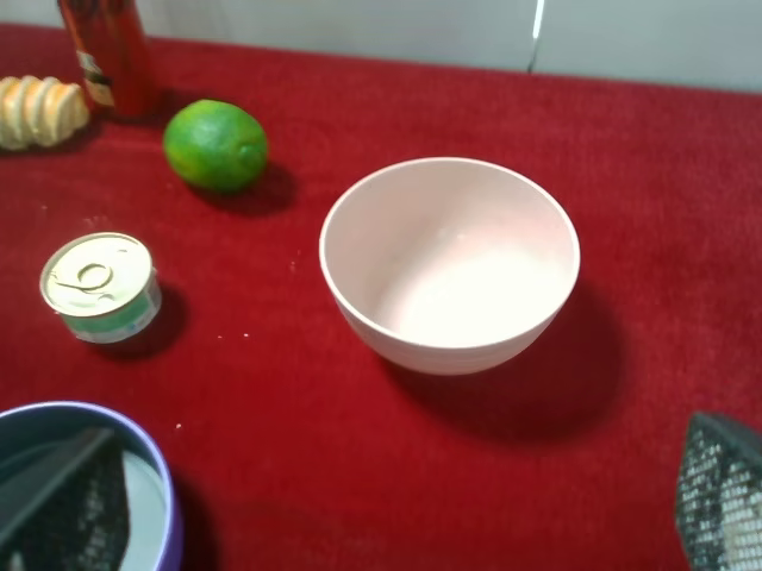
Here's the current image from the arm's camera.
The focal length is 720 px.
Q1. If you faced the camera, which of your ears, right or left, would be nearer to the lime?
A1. right

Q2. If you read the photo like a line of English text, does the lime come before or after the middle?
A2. before

